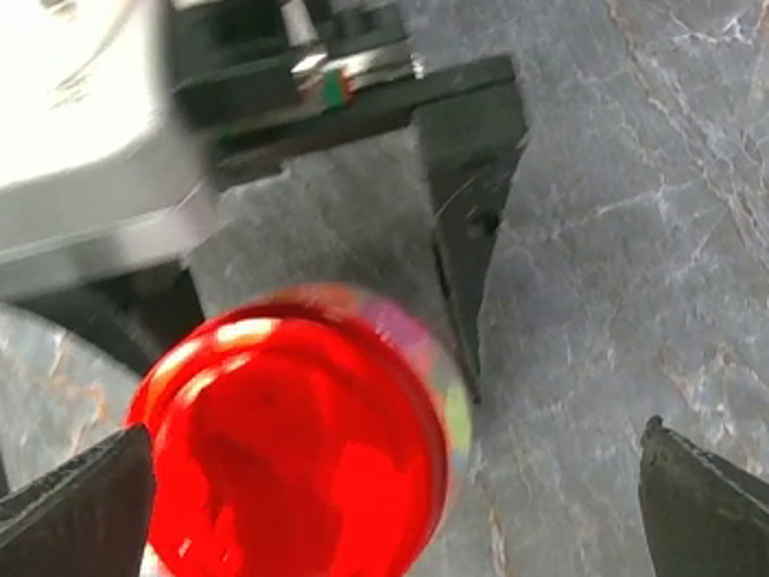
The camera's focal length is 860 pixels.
quick check: the red lid located at [291, 427] left or right of the tool tip
(1) left
(2) right
1
fingertips to the red lid located at [291, 427], forward component along the approach axis only?
1.1 centimetres
